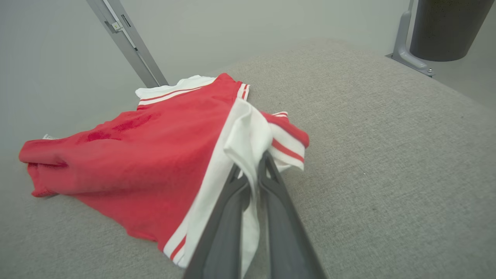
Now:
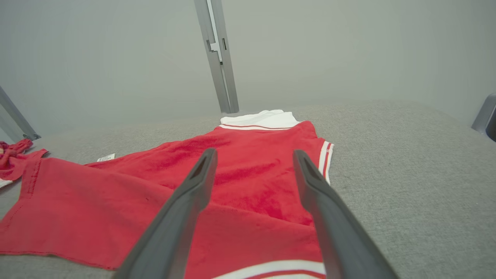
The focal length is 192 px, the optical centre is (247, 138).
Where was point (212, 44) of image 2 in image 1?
[113, 24]
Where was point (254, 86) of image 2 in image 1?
[176, 59]
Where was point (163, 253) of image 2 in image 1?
on the gripper
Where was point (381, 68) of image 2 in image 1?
[296, 11]
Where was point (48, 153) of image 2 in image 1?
out of view
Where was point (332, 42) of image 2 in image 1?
out of view
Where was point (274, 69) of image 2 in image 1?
[191, 36]
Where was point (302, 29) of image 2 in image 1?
out of view
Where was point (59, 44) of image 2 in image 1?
out of view
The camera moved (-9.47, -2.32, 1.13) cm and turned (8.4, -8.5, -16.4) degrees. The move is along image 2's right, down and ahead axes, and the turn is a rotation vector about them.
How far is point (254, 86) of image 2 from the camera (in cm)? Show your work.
Same point in image 1: (176, 59)
Lens distortion: small
Without the rotation = (176, 59) rotated by (-8.4, 8.5, 16.4) degrees = (228, 81)
Shift in x = 228 - 254 = -26 px
Pixels from centre = 228 - 247 = -19 px
Depth = (focal length × move right - pixels from centre × move ahead) / shift = (192 × (-9.47) - (-19) × 1.13) / (-26) = (-1818.24 - (-21.47)) / (-26) = -1796.77 / (-26) = 69.1 cm
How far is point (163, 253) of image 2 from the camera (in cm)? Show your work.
Same point in image 1: it moves with the camera, so can't triangulate
Depth ≈ 5.7 cm
